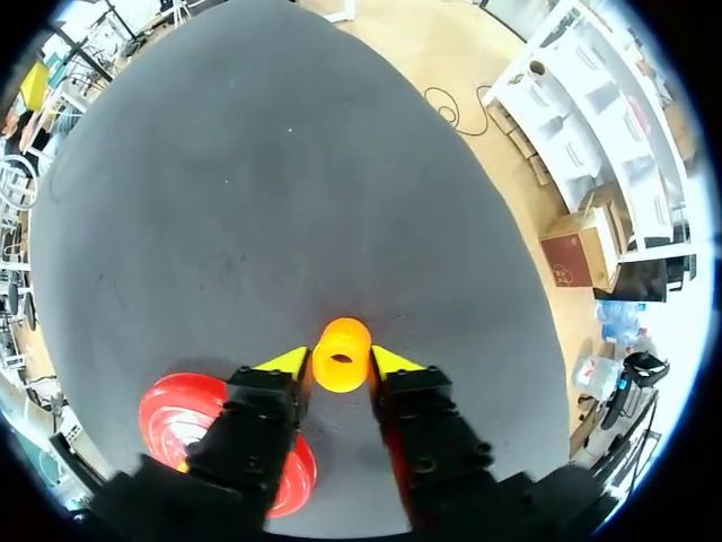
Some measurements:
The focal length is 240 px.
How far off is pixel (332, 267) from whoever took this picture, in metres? 0.156 metres
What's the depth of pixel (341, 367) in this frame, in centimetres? 10.4 centimetres
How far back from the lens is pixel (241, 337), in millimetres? 151 millimetres
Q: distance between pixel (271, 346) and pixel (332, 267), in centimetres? 6.9 centimetres
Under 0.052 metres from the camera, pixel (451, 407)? no
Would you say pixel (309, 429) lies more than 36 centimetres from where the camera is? no
